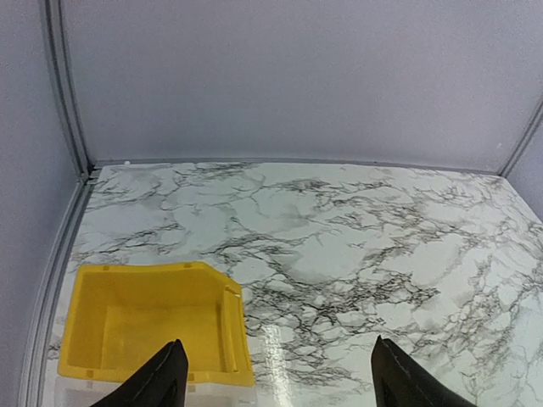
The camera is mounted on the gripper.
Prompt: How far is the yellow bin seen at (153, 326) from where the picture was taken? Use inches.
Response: Close to 11.6 inches.

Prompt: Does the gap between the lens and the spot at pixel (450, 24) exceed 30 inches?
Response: Nope.

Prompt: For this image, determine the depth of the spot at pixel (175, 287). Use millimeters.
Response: I'd estimate 288 millimeters.

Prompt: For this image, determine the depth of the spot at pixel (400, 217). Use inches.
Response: The depth is 19.5 inches.

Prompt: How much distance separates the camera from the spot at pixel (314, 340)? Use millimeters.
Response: The spot at pixel (314, 340) sits about 315 millimeters away.

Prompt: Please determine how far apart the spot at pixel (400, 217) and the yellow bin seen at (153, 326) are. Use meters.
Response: Straight line: 0.441 meters.

